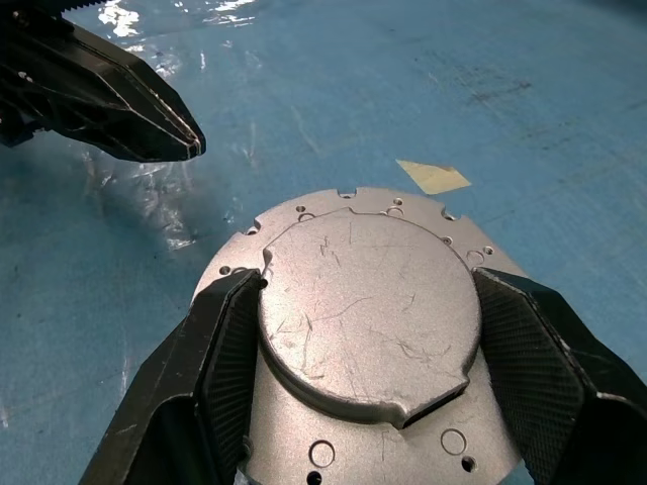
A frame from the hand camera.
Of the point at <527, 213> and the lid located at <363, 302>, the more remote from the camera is the point at <527, 213>.
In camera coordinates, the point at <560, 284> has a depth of 16 cm.
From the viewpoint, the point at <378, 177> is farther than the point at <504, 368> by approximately 12 cm.
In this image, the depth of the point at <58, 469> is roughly 11 cm.
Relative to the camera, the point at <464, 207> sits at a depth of 19 cm.
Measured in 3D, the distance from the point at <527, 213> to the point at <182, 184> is 16 cm.
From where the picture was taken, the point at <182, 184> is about 19 cm away.
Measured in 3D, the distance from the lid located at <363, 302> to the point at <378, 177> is 12 cm.
